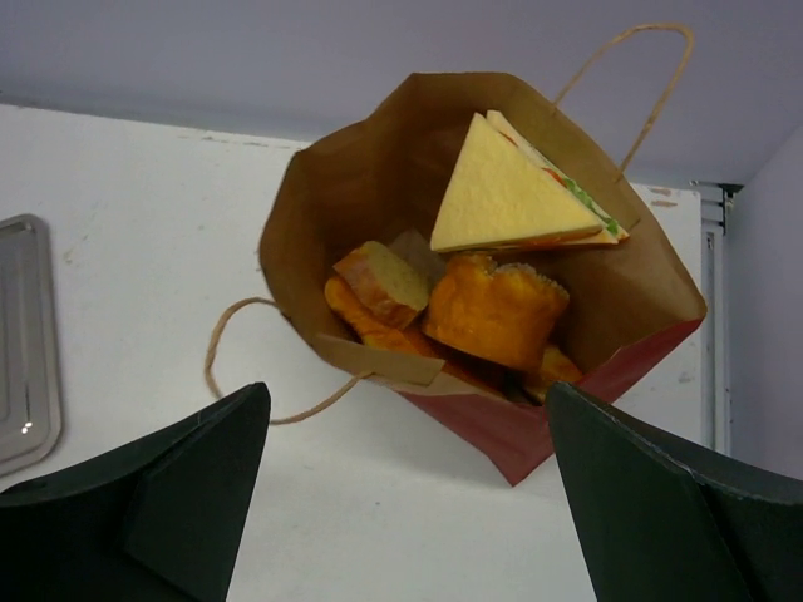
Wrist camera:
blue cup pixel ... Not in view
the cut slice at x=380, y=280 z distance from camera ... 43.4 centimeters
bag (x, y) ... x=502, y=420
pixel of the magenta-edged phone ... Not in this picture
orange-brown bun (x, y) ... x=493, y=309
